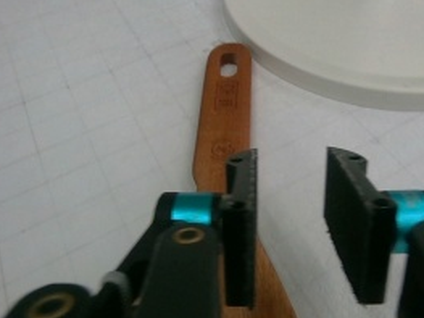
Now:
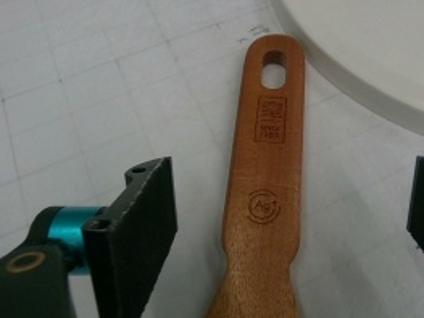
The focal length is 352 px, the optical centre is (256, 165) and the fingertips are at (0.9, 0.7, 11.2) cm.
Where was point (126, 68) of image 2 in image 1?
[118, 75]
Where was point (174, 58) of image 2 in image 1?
[155, 66]
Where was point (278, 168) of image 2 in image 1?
[232, 125]
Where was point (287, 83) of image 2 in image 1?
[238, 73]
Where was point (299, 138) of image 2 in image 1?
[247, 106]
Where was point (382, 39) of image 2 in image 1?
[307, 39]
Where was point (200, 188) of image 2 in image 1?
[176, 147]
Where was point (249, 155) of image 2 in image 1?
[211, 119]
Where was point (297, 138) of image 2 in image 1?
[246, 105]
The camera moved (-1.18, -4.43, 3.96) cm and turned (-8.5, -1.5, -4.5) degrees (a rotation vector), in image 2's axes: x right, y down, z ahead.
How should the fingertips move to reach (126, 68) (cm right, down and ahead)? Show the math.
Same point in image 1: (118, 75)
Lens distortion: small
With the camera's turn undone = (118, 75) rotated by (8.5, 1.5, 4.5) degrees = (131, 7)
Disparity in y = 7 - 68 = -61 px
Pixels from centre = 7 - 165 = -158 px
Depth = (focal length · move down - pixels from centre · move ahead) / disparity = (352 · (-4.43) - (-158) · 3.96) / (-61) = (-1559.36 - (-625.68)) / (-61) = -933.68 / (-61) = 15.3 cm
Right of the camera = (x - centre x) · depth / focal length = (126 - 256) · 15.3 / 352 = -5.7 cm
Down from the camera = (y - centre y) · depth / focal length = (68 - 165) · 15.3 / 352 = -4.2 cm
Offset = (right, down, depth) - fingertips = (-5.7, -4.2, 15.3) - (0.9, 0.7, 11.2) = (-6.6, -4.9, 4.1) cm
Between the fingers? no
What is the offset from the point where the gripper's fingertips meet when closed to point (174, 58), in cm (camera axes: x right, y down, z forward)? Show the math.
Same point in image 1: (155, 66)
Lens distortion: small
With the camera's turn undone = (155, 66) rotated by (8.5, 1.5, 4.5) degrees = (170, 0)
Disparity in y = 0 - 58 = -58 px
Pixels from centre = 0 - 165 = -165 px
Depth = (focal length · move down - pixels from centre · move ahead) / disparity = (352 · (-4.43) - (-165) · 3.96) / (-58) = (-1559.36 - (-653.4)) / (-58) = -905.96 / (-58) = 15.6 cm
Right of the camera = (x - centre x) · depth / focal length = (174 - 256) · 15.6 / 352 = -3.6 cm
Down from the camera = (y - centre y) · depth / focal length = (58 - 165) · 15.6 / 352 = -4.7 cm
Offset = (right, down, depth) - fingertips = (-3.6, -4.7, 15.6) - (0.9, 0.7, 11.2) = (-4.5, -5.4, 4.4) cm
Between the fingers? no
